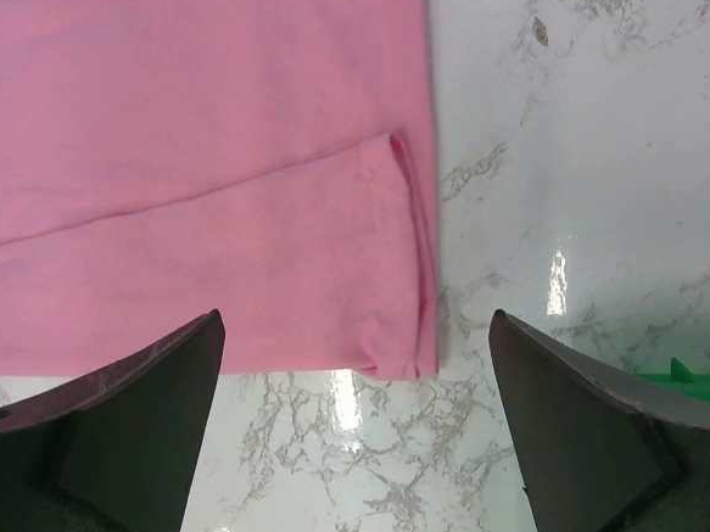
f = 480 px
pixel 615,88 z-depth: 21.5 centimetres
sensor-to-pixel 460,172 distance: 23.9 centimetres
depth reading for pixel 55,174: 31.0 centimetres
